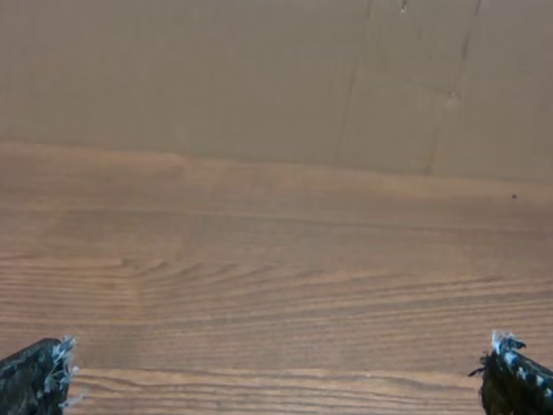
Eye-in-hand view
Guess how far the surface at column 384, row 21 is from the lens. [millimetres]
555
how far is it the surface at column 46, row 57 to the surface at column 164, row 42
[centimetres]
15.1
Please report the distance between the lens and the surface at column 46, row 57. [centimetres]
54.8
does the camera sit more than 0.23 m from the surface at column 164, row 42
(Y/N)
Y
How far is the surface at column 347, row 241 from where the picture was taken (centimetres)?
46.2
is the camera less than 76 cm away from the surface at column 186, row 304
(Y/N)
Y
